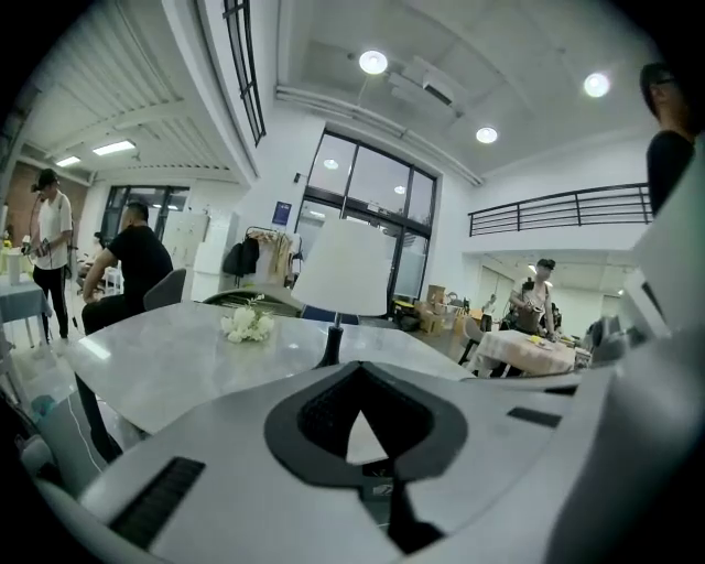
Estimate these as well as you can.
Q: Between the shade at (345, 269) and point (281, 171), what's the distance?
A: Around 12.5 feet
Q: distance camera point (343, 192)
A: Around 11.9 feet
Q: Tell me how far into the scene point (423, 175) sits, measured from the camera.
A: Around 14.0 feet
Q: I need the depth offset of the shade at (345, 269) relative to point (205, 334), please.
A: Around -0.4 feet
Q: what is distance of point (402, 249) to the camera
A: Around 13.9 feet
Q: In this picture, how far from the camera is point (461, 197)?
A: Around 13.9 feet
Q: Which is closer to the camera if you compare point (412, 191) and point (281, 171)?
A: Point (281, 171)
